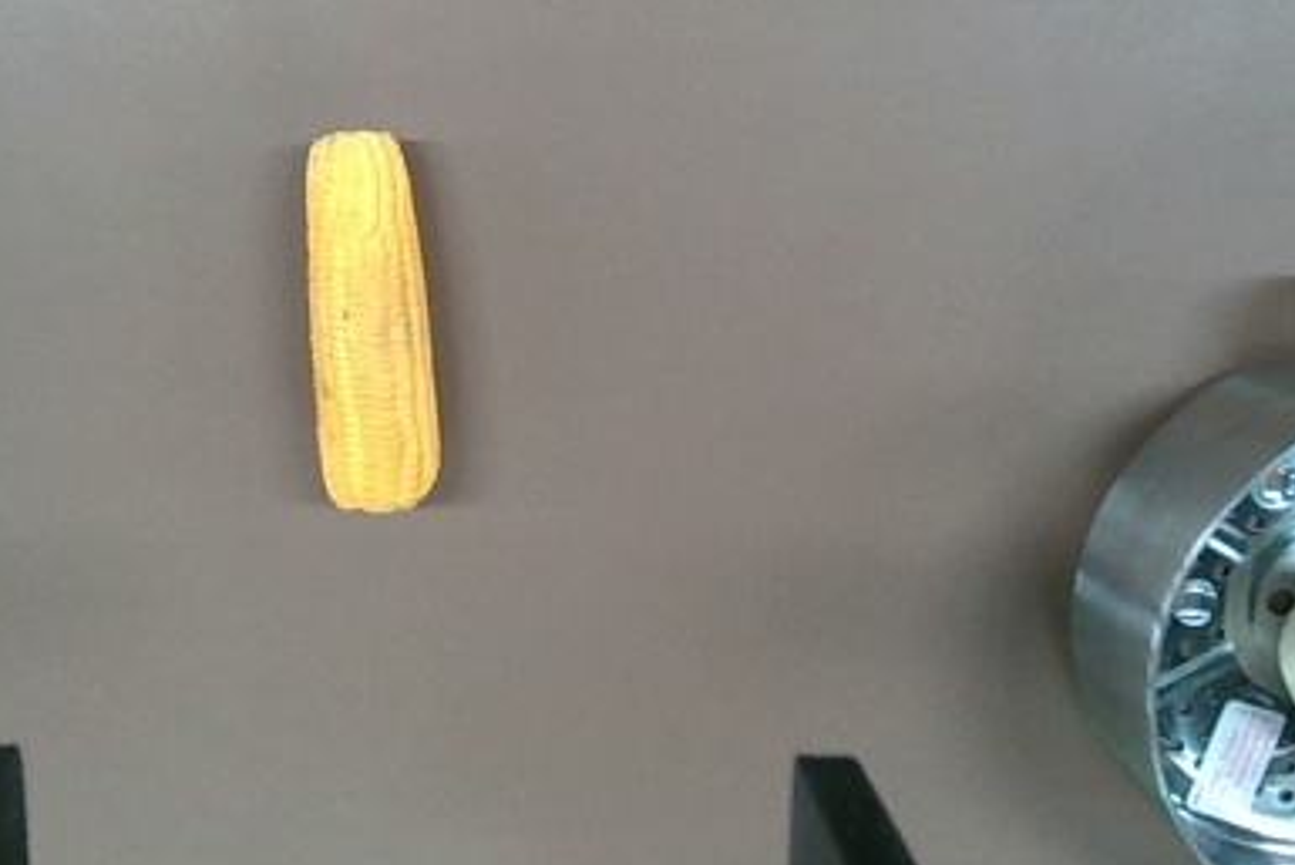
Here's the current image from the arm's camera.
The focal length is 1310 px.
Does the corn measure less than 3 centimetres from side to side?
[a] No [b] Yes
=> a
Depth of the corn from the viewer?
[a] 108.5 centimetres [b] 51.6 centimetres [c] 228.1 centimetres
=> b
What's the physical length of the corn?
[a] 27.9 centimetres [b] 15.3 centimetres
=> b
